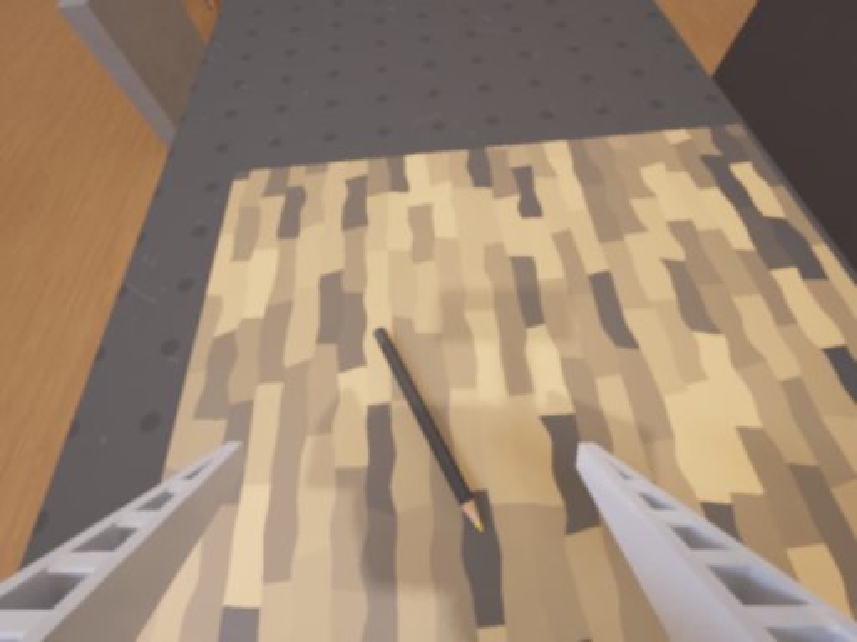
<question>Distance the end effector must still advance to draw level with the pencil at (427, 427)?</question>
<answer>7.7 cm.</answer>
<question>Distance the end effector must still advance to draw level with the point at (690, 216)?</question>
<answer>17.1 cm.</answer>
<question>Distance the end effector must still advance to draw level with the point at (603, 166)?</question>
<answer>21.0 cm.</answer>
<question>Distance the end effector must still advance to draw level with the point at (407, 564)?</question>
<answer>4.1 cm.</answer>
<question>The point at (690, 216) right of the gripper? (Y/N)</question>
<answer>Y.</answer>
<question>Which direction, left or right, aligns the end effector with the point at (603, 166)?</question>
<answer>Right.</answer>
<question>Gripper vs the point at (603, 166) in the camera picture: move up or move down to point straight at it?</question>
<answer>Up.</answer>
